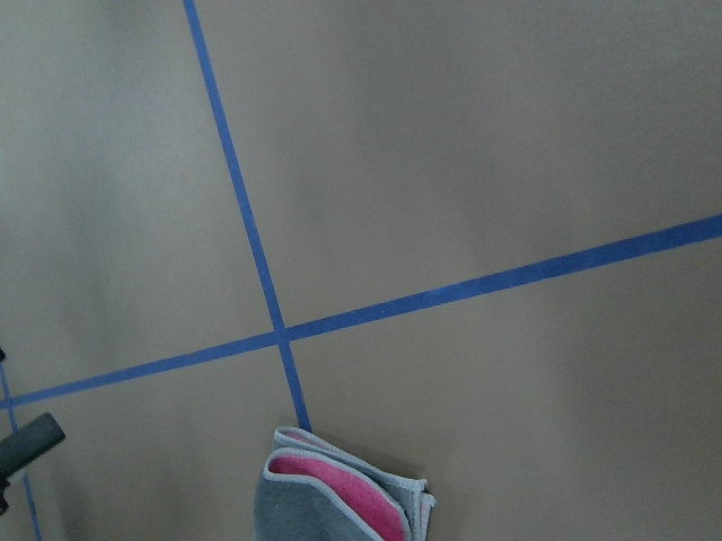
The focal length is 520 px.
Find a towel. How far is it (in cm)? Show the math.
Position in the image: (319, 493)
Endpoints: (258, 484), (425, 484)
Size in the image = 425 - 258 = 167 px
Physical size ≈ 11.1 cm
Distance from the camera = focal length · physical size / size in the image = 520 · 11.1 / 167 = 34.6 cm
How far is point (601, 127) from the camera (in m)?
0.261
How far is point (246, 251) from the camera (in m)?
0.381
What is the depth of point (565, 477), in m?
0.281
